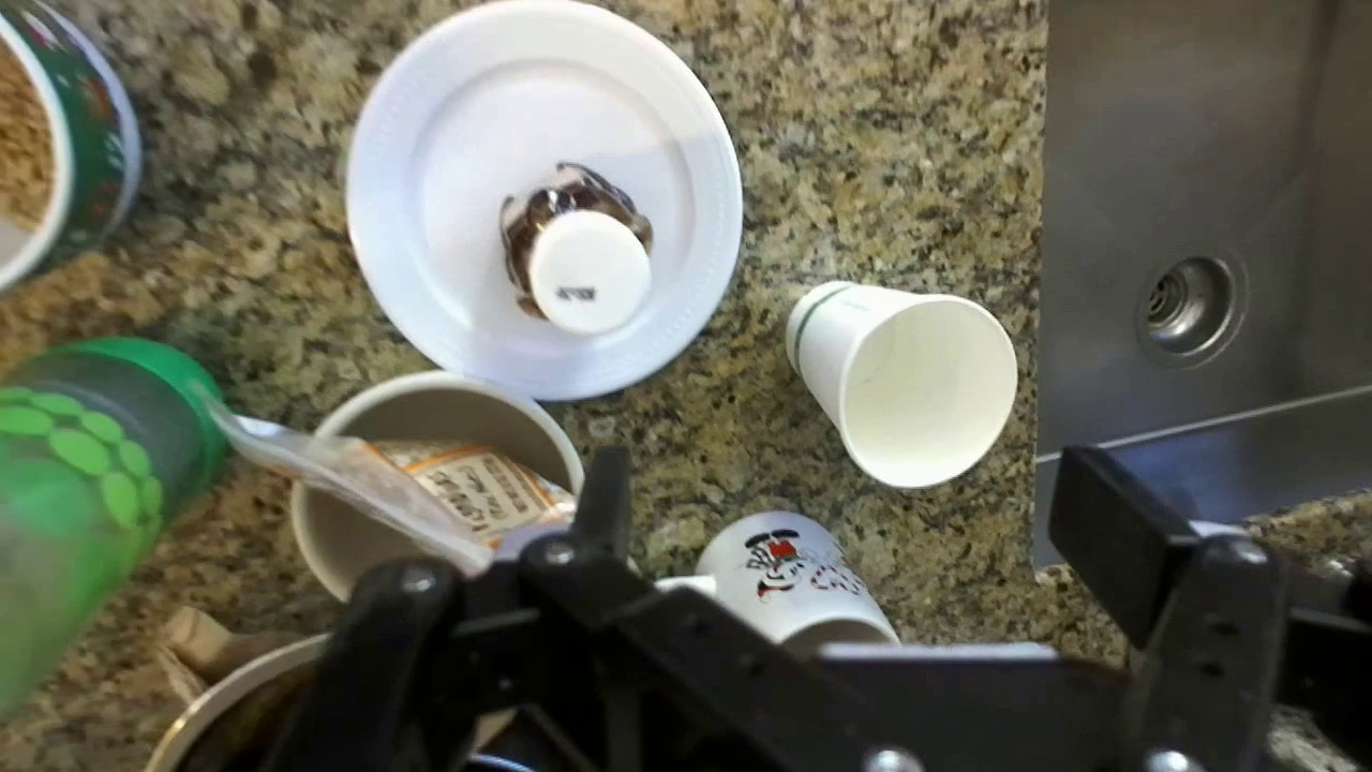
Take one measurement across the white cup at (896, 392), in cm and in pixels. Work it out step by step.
Real span ≈ 8.3 cm
Opposite edges: (885, 483), (910, 293)
Span in pixels = √((910 − 885)² + (483 − 293)²) = 192 px
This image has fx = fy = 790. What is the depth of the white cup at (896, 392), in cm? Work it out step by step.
Depth = focal length × real span ÷ span in pixels = 790 × 8.3 ÷ 192 = 34.2 cm
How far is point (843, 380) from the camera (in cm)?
33.8
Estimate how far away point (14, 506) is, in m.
0.230
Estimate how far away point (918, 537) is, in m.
0.504
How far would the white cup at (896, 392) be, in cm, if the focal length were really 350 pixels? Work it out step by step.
Depth = focal length × real span ÷ span in pixels = 350 × 8.3 ÷ 192 = 15.1 cm
